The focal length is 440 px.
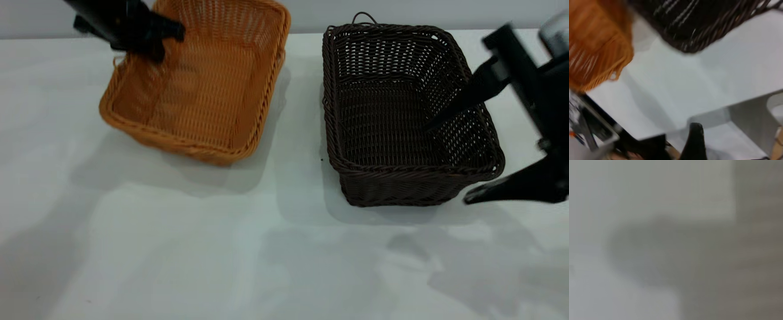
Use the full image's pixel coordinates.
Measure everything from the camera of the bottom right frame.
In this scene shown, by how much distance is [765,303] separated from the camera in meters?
0.227

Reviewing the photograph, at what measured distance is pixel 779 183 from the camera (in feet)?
0.778

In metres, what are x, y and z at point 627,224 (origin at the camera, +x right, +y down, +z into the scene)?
(-0.025, -0.008, 0.234)

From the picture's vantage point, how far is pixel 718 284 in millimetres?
229

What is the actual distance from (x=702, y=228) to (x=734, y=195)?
0.97 inches

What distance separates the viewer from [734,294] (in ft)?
0.747

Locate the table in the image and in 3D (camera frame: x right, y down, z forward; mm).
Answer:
(604, 193), at (-38, -25, 237)

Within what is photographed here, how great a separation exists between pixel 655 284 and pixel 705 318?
0.102ft

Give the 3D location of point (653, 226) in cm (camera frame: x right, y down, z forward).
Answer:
(-1.2, -0.7, 23.4)

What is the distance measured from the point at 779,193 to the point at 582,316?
0.122 m

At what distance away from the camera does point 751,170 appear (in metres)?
0.237

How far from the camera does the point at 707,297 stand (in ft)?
0.747

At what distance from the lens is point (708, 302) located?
227mm

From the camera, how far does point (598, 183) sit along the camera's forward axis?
237 mm
